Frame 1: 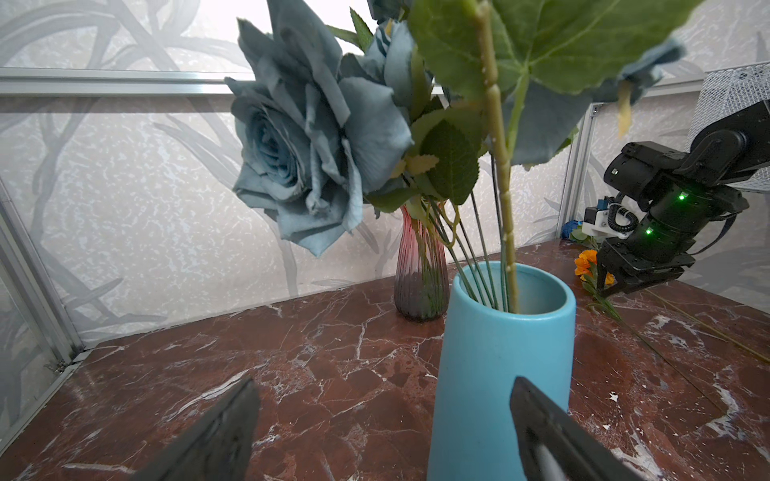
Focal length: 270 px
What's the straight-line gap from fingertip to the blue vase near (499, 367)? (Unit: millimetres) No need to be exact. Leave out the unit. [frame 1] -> 82
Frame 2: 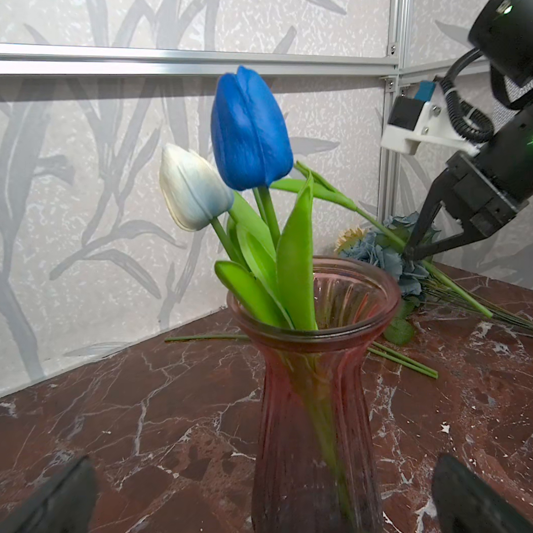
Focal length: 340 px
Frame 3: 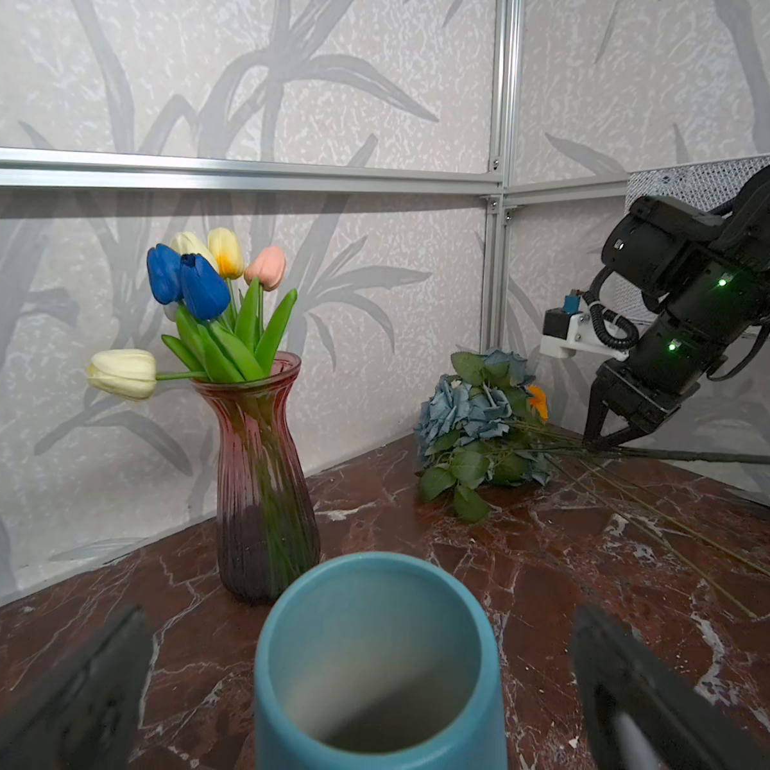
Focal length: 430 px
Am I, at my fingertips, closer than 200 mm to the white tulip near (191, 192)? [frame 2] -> yes
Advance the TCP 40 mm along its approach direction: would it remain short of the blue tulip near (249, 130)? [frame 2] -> yes
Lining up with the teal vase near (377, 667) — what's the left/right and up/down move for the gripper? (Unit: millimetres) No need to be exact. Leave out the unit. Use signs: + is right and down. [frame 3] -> [7, 77]
